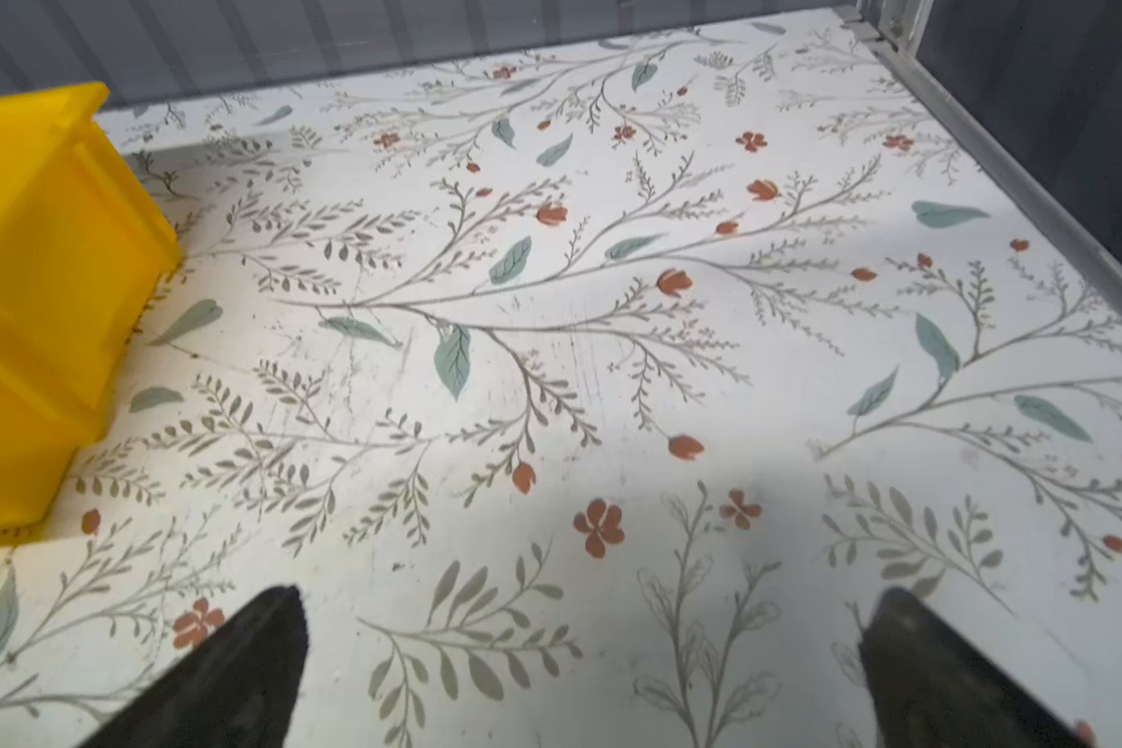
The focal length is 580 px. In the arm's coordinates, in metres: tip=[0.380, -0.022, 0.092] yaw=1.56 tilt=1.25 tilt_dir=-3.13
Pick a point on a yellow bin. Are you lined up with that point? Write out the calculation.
Yellow bin: pixel (8, 303)
Spot straight below the gripper: (600, 729)
Gap right in the image ≈ -0.194 m
Gap up in the image ≈ 0.104 m
Image right, in the arm's axes = (cos(yaw), sin(yaw)) = (cos(1.56), sin(1.56)) = (0.011, 1.000)
Image up, in the arm's axes = (-sin(yaw), cos(yaw)) = (-1.000, 0.011)
Move = gap right · image right + gap up · image up = -0.194 · (0.011, 1.000) + 0.104 · (-1.000, 0.011) = (-0.106, -0.193) m
Goal = tip + move = (0.380, -0.022) + (-0.106, -0.193) = (0.274, -0.215) m
Distance to move = √((-0.106)² + (-0.193)²) = 0.220 m
Lined up (within 0.02 m)? 0.220 ≥ 0.02, so no
